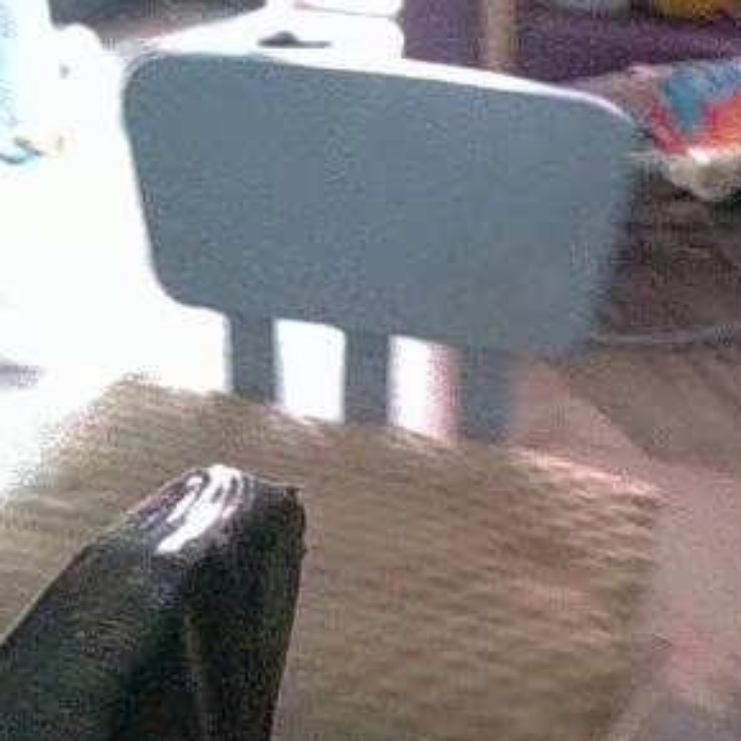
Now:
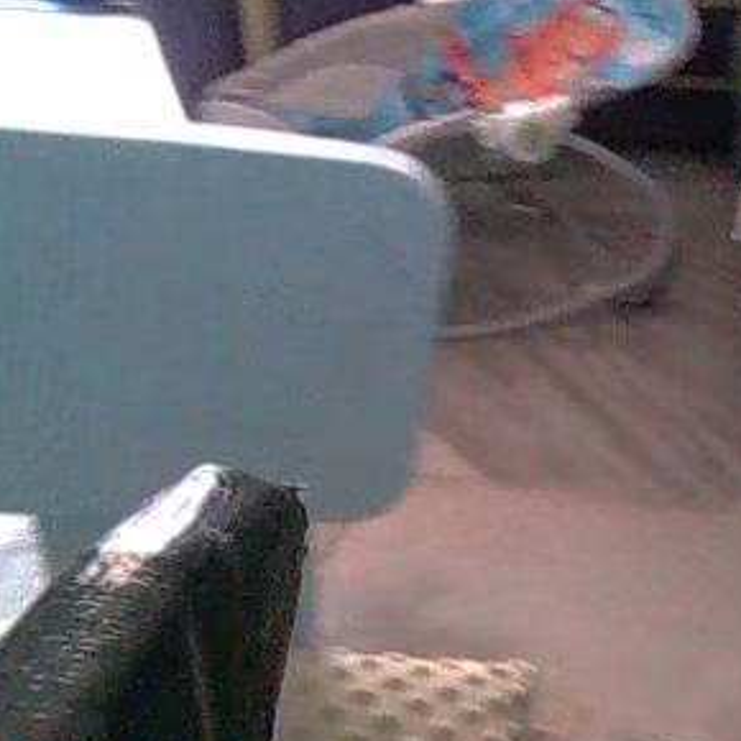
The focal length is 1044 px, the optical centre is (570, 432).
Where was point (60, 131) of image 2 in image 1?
[399, 69]
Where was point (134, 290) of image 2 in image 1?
[426, 175]
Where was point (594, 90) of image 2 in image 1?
out of view
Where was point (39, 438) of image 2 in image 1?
[350, 273]
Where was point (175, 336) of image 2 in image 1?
[446, 208]
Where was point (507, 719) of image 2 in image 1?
[634, 507]
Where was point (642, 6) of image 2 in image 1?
out of view
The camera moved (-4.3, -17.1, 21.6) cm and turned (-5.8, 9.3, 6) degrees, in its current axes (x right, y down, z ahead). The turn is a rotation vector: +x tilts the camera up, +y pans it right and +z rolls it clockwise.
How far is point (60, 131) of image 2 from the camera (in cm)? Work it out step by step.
Match in image 1: (399, 69)
Lens distortion: small
Corrected for the turn = (399, 69) rotated by (5.8, -9.3, -6) degrees = (160, -43)
Parallax in y = -43 − 131 = -174 px
Pixels from centre = -43 − 432 = -475 px
Depth = (focal length × move down − pixels from centre × move ahead) / parallax = (1044 × (-17.1) − (-475) × 21.6) / (-174) = (-17852.4 − (-10260)) / (-174) = -7592.4 / (-174) = 43.6 cm
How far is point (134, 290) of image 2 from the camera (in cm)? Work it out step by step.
Match in image 1: (426, 175)
Lens distortion: small
Corrected for the turn = (426, 175) rotated by (5.8, -9.3, -6) degrees = (206, 74)
Parallax in y = 74 − 290 = -216 px
Pixels from centre = 74 − 432 = -358 px
Depth = (focal length × move down − pixels from centre × move ahead) / parallax = (1044 × (-17.1) − (-358) × 21.6) / (-216) = (-17852.4 − (-7732.8)) / (-216) = -10119.6 / (-216) = 46.9 cm
